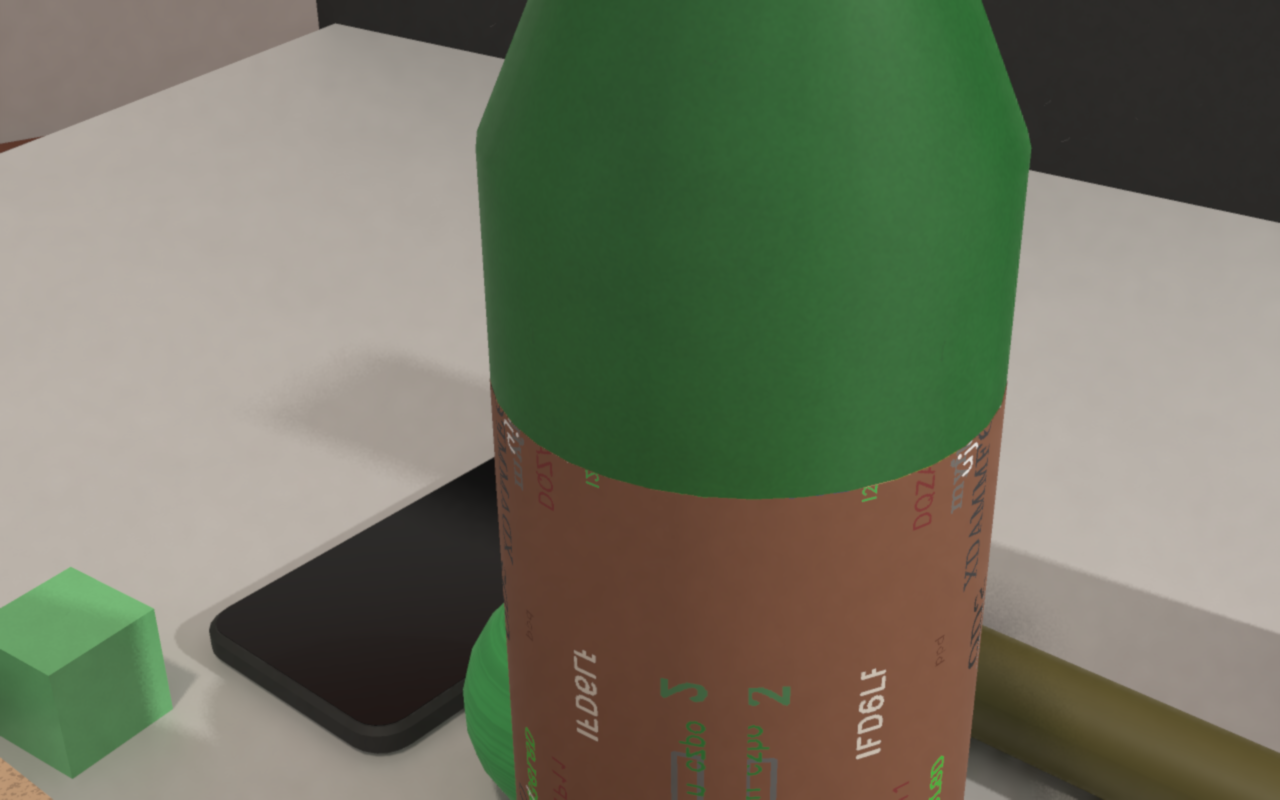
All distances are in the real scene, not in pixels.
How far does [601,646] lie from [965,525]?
0.054 m

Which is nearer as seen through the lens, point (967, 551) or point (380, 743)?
point (967, 551)

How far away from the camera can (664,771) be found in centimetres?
25.0

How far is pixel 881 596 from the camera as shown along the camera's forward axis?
0.778ft

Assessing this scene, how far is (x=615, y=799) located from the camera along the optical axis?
25.7 centimetres

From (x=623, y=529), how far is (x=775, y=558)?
21mm

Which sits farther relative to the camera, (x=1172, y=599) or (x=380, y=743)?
(x=1172, y=599)

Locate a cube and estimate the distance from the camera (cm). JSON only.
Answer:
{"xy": [78, 671], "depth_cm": 39.3}

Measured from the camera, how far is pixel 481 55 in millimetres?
848

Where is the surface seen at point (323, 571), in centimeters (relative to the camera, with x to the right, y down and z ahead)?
(-8.3, 4.5, 45.7)

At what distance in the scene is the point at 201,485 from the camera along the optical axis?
510 millimetres

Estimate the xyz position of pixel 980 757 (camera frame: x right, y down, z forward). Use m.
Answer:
(0.079, 0.083, 0.403)

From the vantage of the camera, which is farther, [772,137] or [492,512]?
[492,512]

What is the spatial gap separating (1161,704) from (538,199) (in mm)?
227

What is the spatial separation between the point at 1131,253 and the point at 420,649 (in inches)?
13.30

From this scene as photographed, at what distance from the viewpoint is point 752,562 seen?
229mm

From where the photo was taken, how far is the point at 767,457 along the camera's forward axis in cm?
22.1

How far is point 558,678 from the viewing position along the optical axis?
0.255 m
